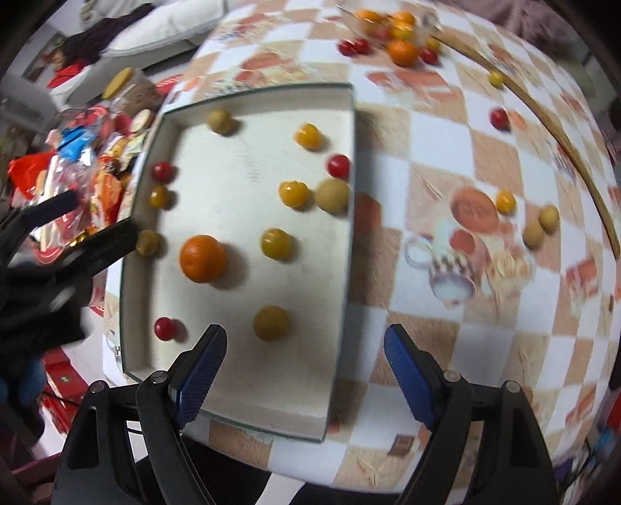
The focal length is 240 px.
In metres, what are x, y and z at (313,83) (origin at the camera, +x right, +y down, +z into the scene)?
(0.008, -0.160, 0.166)

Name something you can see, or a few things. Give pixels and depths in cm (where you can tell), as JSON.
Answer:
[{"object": "shallow white tray", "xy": [349, 272]}, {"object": "tan fruit", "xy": [271, 323], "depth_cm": 16.4}]

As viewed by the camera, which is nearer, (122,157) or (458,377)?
(458,377)

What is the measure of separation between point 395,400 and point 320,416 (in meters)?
0.065

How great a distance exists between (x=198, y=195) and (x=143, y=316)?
143 millimetres

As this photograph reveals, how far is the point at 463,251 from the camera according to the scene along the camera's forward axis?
16.6 cm

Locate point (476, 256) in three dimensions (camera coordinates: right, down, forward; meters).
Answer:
(0.145, -0.008, 0.163)

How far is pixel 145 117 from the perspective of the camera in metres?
0.411

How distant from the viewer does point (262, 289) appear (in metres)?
0.190

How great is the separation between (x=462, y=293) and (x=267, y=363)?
0.564ft

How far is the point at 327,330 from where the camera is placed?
0.588 feet

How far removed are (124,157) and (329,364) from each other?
0.564 meters

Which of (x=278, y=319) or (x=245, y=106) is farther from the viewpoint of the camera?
(x=245, y=106)

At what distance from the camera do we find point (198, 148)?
0.215m

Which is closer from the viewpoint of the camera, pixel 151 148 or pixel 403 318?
pixel 403 318

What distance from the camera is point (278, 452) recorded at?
17.4cm

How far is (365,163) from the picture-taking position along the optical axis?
186 mm

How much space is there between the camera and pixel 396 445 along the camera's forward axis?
0.520 feet
